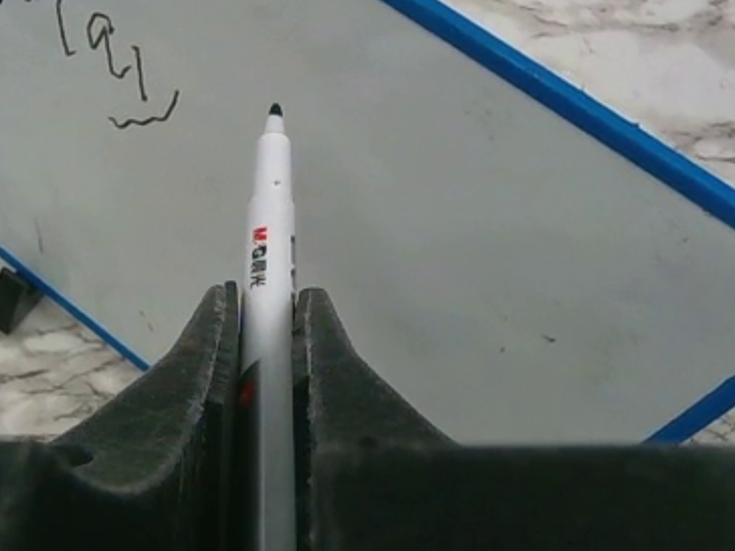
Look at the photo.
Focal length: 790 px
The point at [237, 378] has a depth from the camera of 110 mm.
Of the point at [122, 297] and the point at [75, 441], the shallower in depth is the point at [75, 441].
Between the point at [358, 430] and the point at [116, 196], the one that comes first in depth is the point at [358, 430].
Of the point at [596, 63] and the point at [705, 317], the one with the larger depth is the point at [596, 63].
